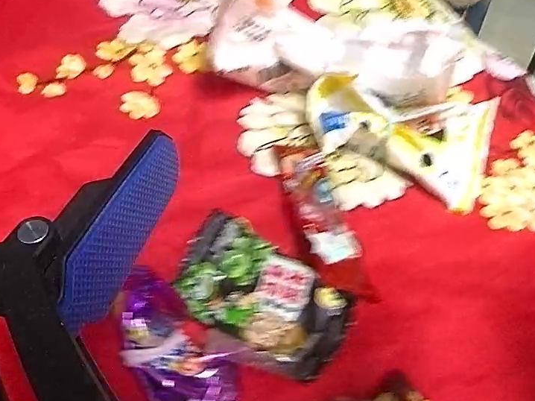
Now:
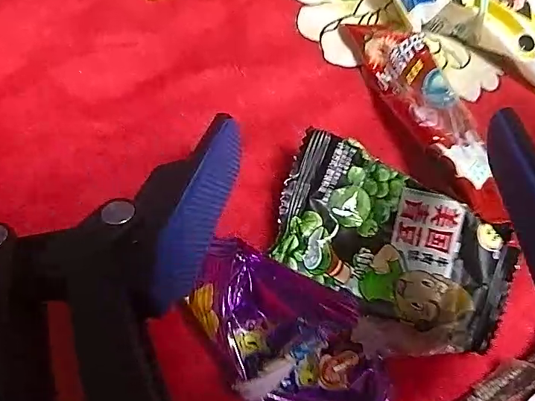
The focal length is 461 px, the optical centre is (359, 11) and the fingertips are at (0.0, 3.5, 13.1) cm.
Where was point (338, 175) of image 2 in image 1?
[227, 241]
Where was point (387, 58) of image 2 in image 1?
[295, 170]
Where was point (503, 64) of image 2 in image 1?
[409, 178]
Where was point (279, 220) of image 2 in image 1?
[182, 265]
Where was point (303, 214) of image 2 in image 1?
[199, 263]
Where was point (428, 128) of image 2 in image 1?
[308, 219]
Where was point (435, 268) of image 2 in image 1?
[282, 313]
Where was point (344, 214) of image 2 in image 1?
[228, 267]
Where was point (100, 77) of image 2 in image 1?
[88, 164]
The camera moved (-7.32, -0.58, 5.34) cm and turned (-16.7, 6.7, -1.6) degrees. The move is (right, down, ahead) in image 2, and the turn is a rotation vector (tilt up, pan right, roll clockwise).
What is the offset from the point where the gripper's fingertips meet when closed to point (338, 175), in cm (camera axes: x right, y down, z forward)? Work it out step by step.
Match in image 1: (227, 241)
Lens distortion: too large to triangulate
Estimated depth ≈ 13.3 cm
Right of the camera ≈ -0.6 cm
Down from the camera ≈ 5.0 cm
Offset = (right, down, depth) − fingertips = (-0.6, 5.0, 13.3) − (0.0, 3.5, 13.1) = (-0.6, 1.5, 0.2) cm
Between the fingers? maybe
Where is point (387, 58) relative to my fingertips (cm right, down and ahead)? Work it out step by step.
Match in image 1: (295, 170)
Lens distortion: small
Without the rotation = (295, 170) rotated by (16.7, -6.7, 1.6) degrees = (241, 29)
Parallax in x = 241 − 387 = -146 px
Pixels from centre = 241 − 359 = -118 px
Depth = (focal length × move right − pixels from centre × move ahead) / parallax = (461 × (-7.32) − (-118) × 5.34) / (-146) = (-3374.52 − (-630.12)) / (-146) = -2744.4 / (-146) = 18.8 cm
Right of the camera = (x − centre x) × depth / focal length = (387 − 359) × 18.8 / 461 = 1.1 cm
Down from the camera = (y − centre y) × depth / focal length = (58 − 11) × 18.8 / 461 = 1.9 cm
Offset = (right, down, depth) − fingertips = (1.1, 1.9, 18.8) − (0.0, 3.5, 13.1) = (1.1, -1.6, 5.7) cm
Between the fingers? no
